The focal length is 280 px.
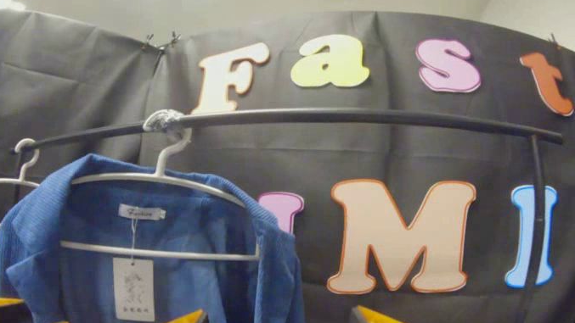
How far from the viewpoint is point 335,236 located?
1.994 ft

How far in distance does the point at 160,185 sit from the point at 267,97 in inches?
22.56

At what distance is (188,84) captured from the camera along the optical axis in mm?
929

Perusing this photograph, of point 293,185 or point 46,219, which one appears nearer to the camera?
point 46,219

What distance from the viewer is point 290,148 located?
2.343ft

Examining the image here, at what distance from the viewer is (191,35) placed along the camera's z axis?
3.597 feet

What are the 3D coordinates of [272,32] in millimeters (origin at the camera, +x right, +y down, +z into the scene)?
(-52, -563, 921)

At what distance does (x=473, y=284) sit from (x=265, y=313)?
1.732 feet

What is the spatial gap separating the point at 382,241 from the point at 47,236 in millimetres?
613

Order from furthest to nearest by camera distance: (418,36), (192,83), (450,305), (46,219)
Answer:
(192,83) → (418,36) → (450,305) → (46,219)

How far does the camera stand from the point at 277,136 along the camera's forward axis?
0.739m

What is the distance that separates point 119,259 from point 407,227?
0.566 m

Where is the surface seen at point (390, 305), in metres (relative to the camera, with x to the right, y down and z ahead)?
(0.250, 0.374, 0.517)

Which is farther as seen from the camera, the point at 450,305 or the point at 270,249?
the point at 450,305

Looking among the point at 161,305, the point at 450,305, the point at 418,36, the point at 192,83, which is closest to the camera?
the point at 161,305

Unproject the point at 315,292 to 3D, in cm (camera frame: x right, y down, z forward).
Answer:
(7.2, 35.9, 58.0)

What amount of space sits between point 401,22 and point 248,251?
0.966 meters

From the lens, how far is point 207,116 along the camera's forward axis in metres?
0.302

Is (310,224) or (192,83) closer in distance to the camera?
(310,224)

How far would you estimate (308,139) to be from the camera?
709mm

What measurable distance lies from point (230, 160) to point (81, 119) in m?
0.544

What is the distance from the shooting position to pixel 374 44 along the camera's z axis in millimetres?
775

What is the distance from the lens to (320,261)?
60.0 centimetres
